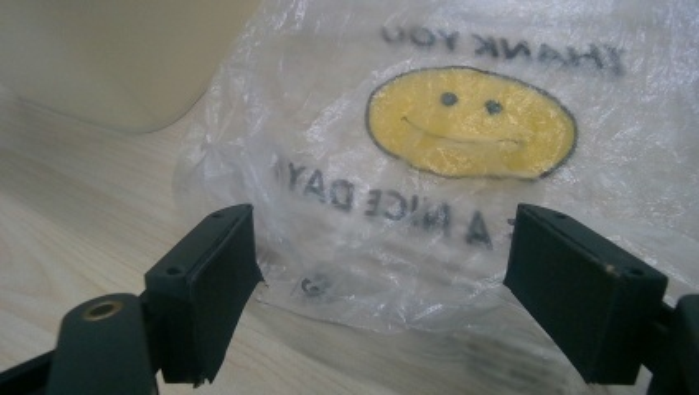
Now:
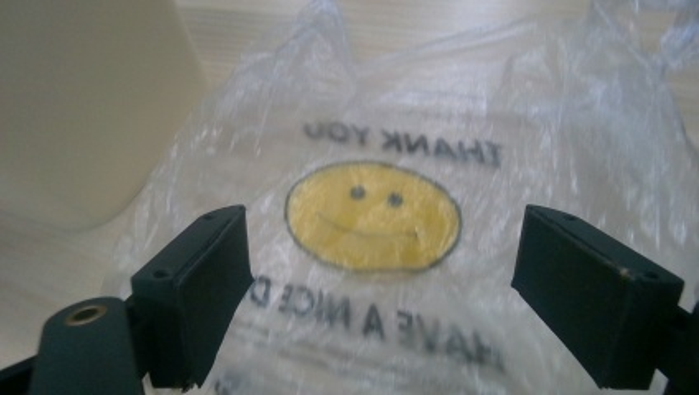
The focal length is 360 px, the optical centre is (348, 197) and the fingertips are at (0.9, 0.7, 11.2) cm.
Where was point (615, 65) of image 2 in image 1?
out of view
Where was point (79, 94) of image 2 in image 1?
out of view
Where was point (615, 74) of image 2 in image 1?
out of view
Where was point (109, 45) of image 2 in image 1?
out of view
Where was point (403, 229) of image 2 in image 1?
[505, 138]
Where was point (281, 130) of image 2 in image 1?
[355, 34]
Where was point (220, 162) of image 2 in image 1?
[291, 62]
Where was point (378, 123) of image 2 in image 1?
[468, 28]
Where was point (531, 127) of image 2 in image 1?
[663, 29]
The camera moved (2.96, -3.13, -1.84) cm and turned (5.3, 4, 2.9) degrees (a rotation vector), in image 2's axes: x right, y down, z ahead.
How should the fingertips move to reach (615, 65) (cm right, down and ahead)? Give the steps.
Same point in image 1: out of view, so can't triangulate
Depth by eye ≈ 23.5 cm
Right of the camera ≈ 17.6 cm
Down from the camera ≈ -8.8 cm
Offset = (right, down, depth) - fingertips = (17.6, -8.8, 23.5) - (0.9, 0.7, 11.2) = (16.7, -9.5, 12.3) cm
Between the fingers? no
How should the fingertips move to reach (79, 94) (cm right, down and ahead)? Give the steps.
Same point in image 1: out of view, so can't triangulate
Depth by eye ≈ 17.2 cm
Right of the camera ≈ -13.0 cm
Down from the camera ≈ -5.0 cm
Offset = (right, down, depth) - fingertips = (-13.0, -5.0, 17.2) - (0.9, 0.7, 11.2) = (-13.9, -5.7, 6.0) cm
Between the fingers? no
